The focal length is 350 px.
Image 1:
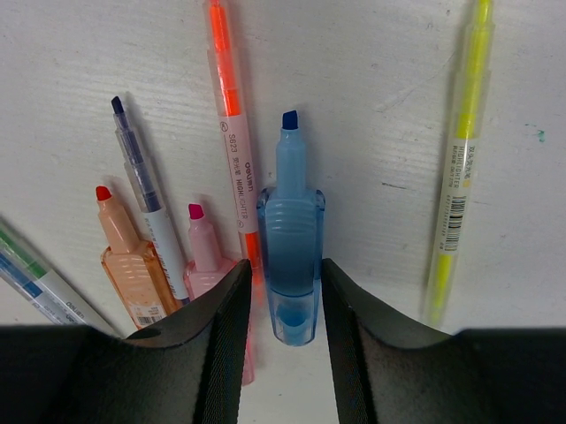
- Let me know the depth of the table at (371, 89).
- About 4.6 in
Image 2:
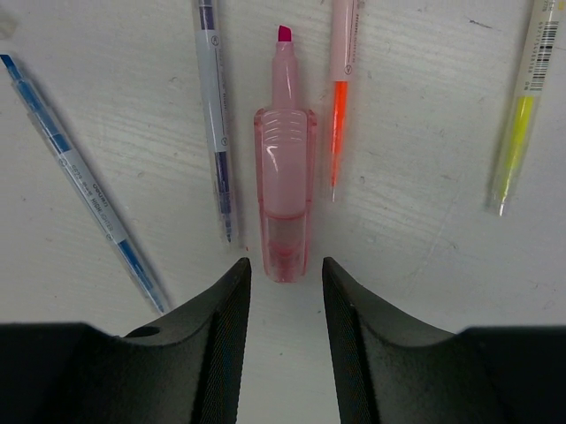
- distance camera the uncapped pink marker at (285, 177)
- About 5.9 in
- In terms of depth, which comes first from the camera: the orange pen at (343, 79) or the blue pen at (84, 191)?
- The orange pen
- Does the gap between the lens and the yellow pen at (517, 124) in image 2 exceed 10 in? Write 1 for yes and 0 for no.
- 0
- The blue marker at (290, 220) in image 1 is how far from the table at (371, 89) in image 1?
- About 2.1 in
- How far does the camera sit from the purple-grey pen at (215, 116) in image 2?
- About 5.8 in
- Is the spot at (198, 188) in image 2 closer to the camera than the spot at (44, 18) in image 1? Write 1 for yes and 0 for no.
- 0
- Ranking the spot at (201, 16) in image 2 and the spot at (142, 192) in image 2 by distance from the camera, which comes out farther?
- The spot at (142, 192) in image 2
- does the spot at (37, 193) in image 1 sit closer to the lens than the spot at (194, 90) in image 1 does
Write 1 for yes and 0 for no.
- 0
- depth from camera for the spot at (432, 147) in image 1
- About 5.0 in
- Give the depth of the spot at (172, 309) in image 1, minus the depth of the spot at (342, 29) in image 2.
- 1.5 in
